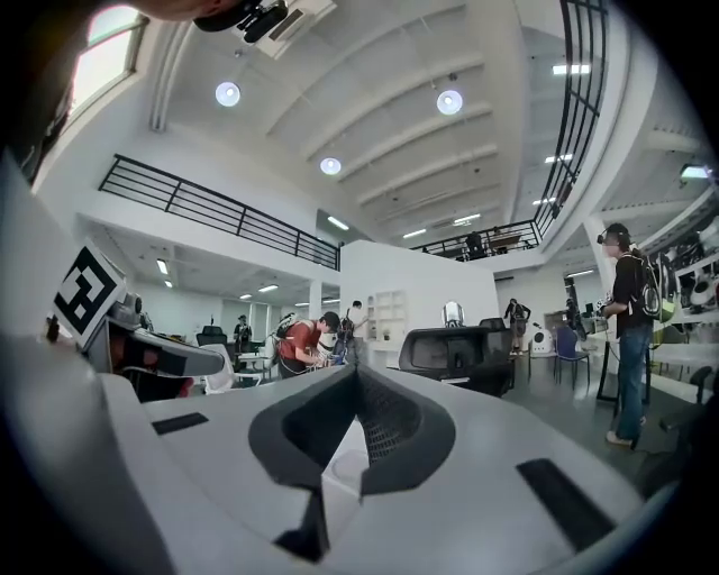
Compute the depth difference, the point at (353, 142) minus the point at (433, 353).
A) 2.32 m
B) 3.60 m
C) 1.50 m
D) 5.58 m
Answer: B
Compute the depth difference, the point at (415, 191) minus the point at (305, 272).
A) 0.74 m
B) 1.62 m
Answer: B
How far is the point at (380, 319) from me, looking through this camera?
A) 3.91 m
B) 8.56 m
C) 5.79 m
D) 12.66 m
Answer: A
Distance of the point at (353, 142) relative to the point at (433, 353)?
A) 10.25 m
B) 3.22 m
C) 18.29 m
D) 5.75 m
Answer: D
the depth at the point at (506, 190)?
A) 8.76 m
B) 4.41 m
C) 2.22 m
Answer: B
